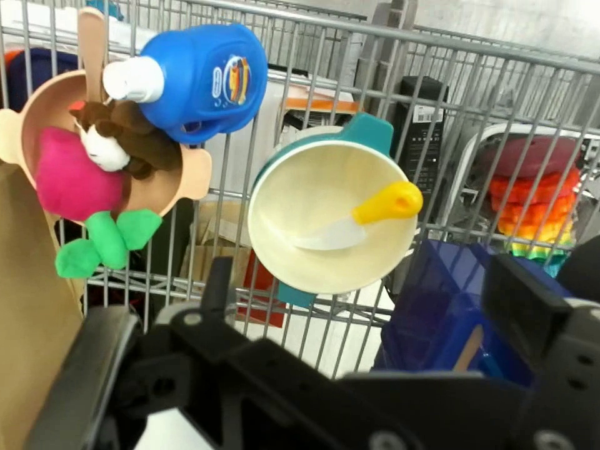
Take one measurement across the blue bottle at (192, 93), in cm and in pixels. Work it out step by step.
Actual size ≈ 7.2 cm
Edge pixels: (171, 31), (208, 139)
Size in the image = √((208 − 171)² + (139 − 31)²) = 114 px
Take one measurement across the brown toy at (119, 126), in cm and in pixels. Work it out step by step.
Actual size ≈ 6.5 cm
Edge pixels: (93, 102), (164, 170)
Size in the image = √((164 − 93)² + (170 − 102)²) = 98 px
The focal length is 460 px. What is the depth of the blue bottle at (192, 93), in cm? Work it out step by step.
Depth = focal length × actual size / size in the image = 460 × 7.2 / 114 = 29.1 cm
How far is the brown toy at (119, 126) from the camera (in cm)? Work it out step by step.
Depth = focal length × actual size / size in the image = 460 × 6.5 / 98 = 30.5 cm
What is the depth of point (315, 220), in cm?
37.5
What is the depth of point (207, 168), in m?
0.329
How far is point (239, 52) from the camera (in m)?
0.297
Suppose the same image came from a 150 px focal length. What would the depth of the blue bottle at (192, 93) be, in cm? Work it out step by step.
Depth = focal length × actual size / size in the image = 150 × 7.2 / 114 = 9.5 cm
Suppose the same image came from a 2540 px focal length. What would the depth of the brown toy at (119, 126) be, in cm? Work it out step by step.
Depth = focal length × actual size / size in the image = 2540 × 6.5 / 98 = 168.5 cm
